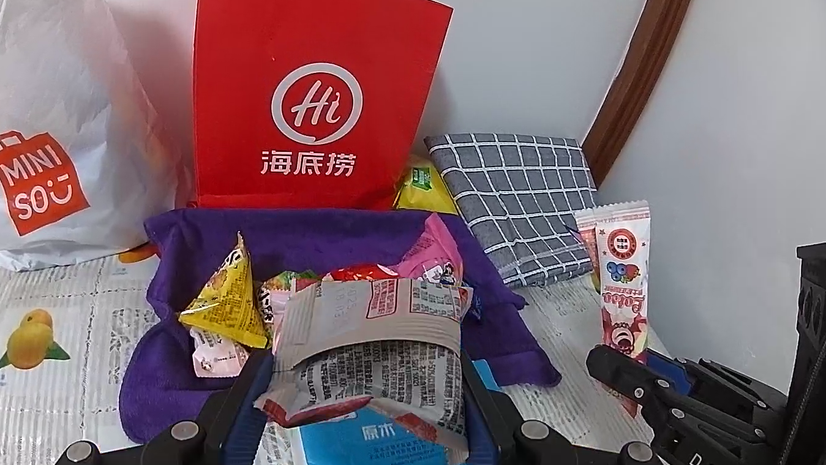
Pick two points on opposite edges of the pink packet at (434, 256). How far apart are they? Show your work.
True size ≈ 5.6 cm
Opposite edges: (415, 242), (461, 276)
Size in pixels = √((461 - 415)² + (276 - 242)²) = 57 px
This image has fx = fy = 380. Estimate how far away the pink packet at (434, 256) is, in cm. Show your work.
Depth = focal length · true size / size in pixels = 380 · 5.6 / 57 = 37.3 cm
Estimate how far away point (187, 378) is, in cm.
24.3
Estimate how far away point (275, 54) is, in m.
0.274
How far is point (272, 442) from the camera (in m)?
0.250
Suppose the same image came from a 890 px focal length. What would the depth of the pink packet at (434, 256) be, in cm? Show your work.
Depth = focal length · true size / size in pixels = 890 · 5.6 / 57 = 87.4 cm
